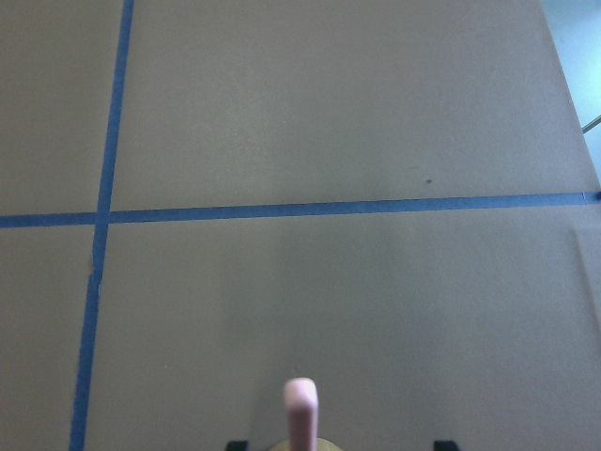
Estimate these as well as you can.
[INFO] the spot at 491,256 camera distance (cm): 33.3
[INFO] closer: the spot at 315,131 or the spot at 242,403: spot at 242,403
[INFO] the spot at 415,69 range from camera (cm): 39.1
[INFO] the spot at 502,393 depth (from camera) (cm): 29.9
